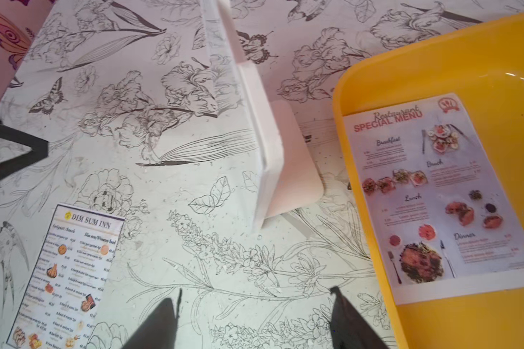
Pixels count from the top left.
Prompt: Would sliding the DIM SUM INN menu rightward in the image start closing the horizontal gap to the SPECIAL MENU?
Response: yes

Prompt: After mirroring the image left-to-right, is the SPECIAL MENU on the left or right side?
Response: left

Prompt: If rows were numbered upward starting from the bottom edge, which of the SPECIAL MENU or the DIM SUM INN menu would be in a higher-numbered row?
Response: the SPECIAL MENU

